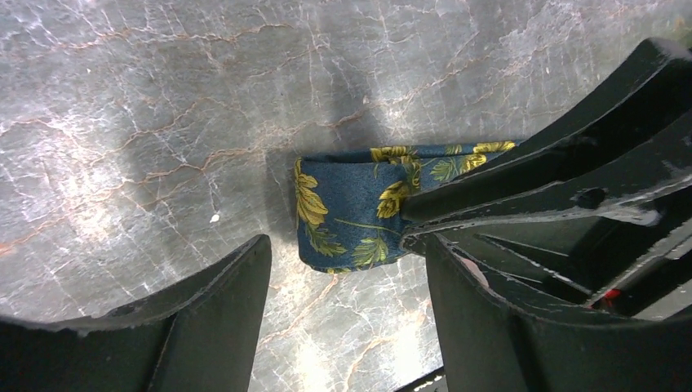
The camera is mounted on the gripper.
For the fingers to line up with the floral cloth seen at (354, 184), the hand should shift 0.4 cm right.
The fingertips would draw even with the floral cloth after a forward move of 2.7 cm.
